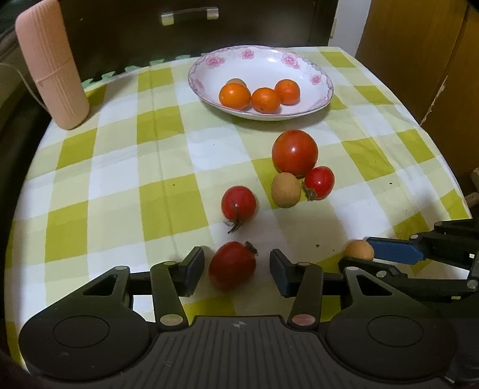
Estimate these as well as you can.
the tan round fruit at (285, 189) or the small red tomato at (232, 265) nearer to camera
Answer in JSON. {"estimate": "small red tomato"}
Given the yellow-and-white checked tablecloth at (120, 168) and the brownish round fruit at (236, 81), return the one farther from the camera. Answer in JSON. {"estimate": "brownish round fruit"}
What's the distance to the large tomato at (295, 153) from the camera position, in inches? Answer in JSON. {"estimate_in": 7.3}
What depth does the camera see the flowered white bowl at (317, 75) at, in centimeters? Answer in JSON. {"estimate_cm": 26.4}
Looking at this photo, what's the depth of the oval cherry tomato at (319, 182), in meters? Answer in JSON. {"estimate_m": 0.187}
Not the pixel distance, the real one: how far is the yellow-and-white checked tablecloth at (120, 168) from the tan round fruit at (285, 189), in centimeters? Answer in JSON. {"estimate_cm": 16.6}
